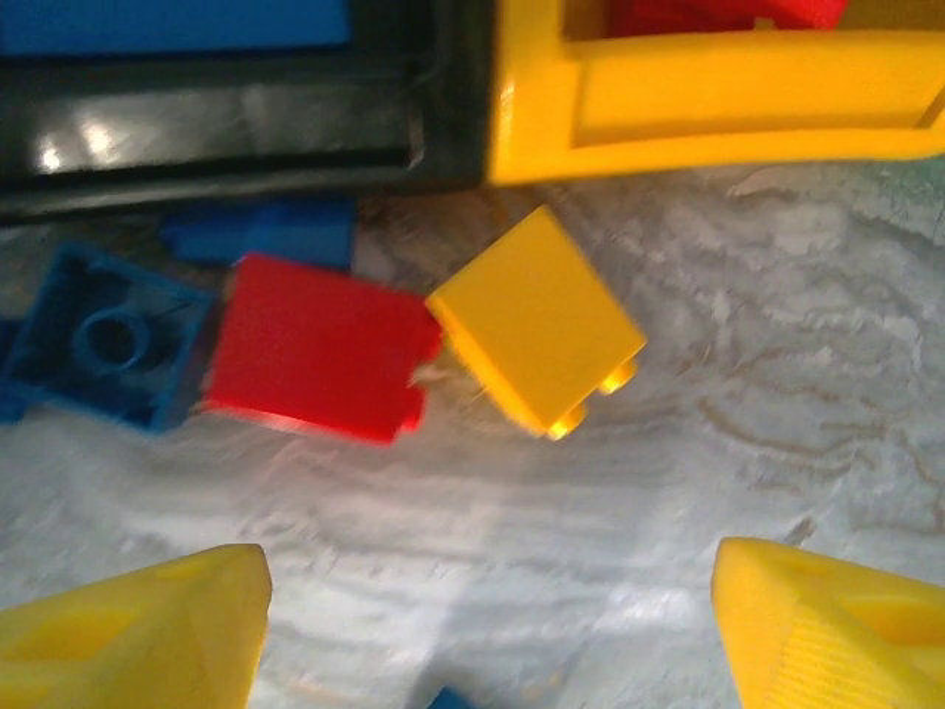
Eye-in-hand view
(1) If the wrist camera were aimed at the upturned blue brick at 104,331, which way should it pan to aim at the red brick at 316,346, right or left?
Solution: right
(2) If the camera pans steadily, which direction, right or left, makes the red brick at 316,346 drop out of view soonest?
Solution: right
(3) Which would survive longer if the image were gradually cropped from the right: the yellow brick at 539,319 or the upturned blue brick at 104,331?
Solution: the upturned blue brick
